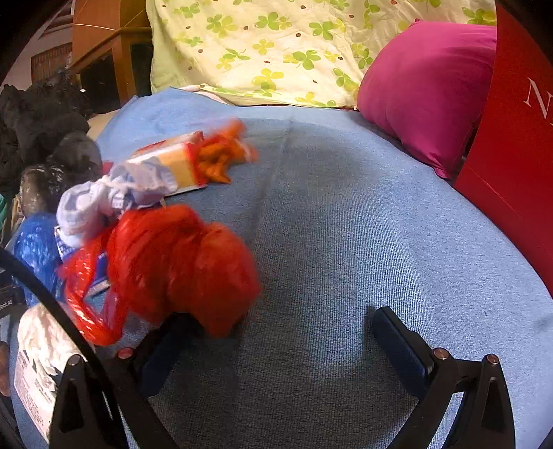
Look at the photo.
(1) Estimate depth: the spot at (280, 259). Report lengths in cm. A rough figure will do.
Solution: 12 cm
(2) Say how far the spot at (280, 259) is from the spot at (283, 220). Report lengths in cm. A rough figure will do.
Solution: 3 cm
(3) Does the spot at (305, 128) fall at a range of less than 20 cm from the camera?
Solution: No
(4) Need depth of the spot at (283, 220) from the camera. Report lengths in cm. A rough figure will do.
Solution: 14 cm
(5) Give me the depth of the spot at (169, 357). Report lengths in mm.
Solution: 69 mm
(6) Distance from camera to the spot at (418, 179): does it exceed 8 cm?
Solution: Yes
